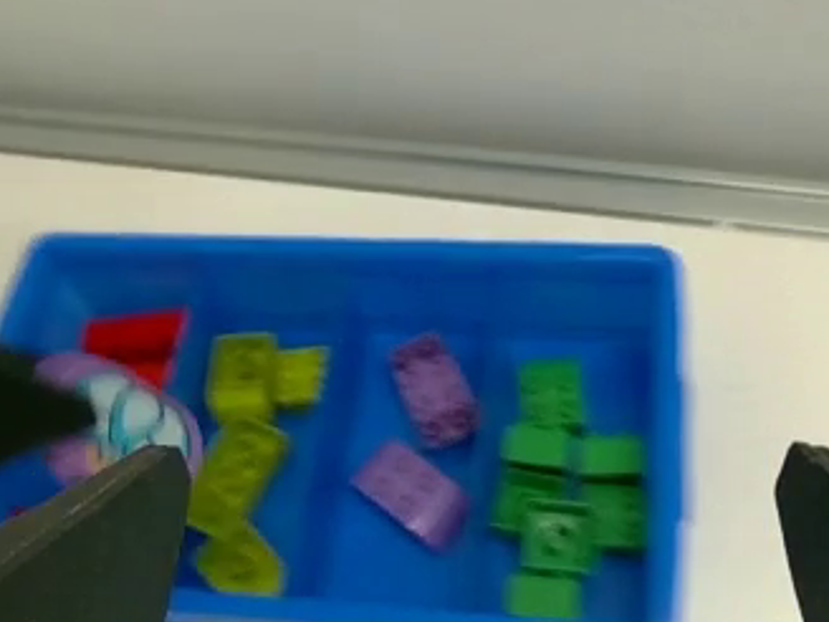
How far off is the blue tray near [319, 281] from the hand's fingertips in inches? Close to 15.7 inches.
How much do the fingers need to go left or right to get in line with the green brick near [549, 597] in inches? Roughly 1.1 inches to the right.
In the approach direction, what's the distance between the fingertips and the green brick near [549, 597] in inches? 4.8 inches forward.
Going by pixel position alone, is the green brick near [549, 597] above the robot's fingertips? No.
